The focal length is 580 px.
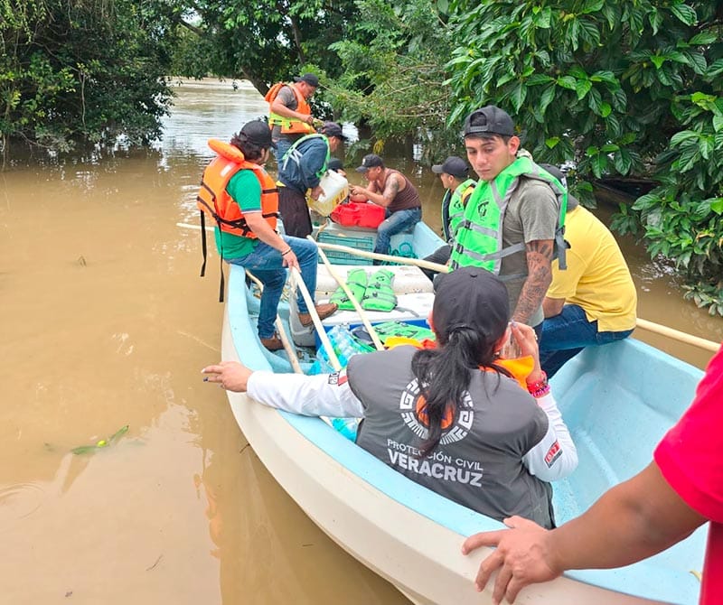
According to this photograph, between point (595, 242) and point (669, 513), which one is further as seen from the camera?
point (595, 242)

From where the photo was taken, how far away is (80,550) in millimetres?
2557

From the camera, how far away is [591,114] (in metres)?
5.12

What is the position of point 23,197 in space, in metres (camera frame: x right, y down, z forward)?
(-4.90, -1.53, 8.38)

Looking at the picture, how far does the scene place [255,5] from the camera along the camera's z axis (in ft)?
36.4

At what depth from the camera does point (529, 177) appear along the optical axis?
7.68ft

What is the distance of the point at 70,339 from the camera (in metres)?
4.43

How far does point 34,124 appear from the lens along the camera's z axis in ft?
33.0

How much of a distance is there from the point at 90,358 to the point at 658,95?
5.08 metres

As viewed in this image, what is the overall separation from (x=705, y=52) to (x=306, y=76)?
3735mm

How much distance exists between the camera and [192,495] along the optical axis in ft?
9.67

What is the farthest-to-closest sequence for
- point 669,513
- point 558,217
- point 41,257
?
point 41,257 → point 558,217 → point 669,513

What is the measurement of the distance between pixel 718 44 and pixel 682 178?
111 centimetres

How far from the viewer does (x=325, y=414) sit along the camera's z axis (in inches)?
78.5

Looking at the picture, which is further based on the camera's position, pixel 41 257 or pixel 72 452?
pixel 41 257

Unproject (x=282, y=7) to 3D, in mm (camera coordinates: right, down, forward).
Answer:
(-1590, -5934, 11625)

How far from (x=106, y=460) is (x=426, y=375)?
2.36 m

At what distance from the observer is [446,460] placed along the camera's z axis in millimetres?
1627

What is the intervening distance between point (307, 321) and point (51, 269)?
3508 mm

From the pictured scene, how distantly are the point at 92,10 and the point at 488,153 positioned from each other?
9.14 m

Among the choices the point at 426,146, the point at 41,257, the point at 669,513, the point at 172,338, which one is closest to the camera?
the point at 669,513

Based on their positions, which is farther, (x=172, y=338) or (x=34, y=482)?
(x=172, y=338)

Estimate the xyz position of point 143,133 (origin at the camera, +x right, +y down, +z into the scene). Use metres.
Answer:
(-4.31, -3.35, 11.41)
